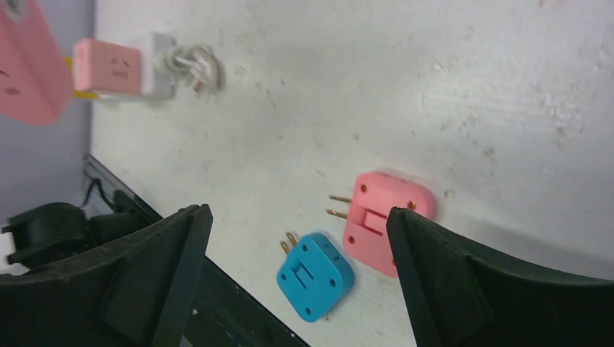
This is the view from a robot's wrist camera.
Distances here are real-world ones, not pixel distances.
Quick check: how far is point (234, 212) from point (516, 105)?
About 27 centimetres.
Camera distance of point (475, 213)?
About 19 centimetres.
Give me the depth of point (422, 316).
About 11 centimetres.
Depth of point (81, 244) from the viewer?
About 41 centimetres.
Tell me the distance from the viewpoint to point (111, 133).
About 57 centimetres.
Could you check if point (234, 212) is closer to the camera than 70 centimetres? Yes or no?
Yes.
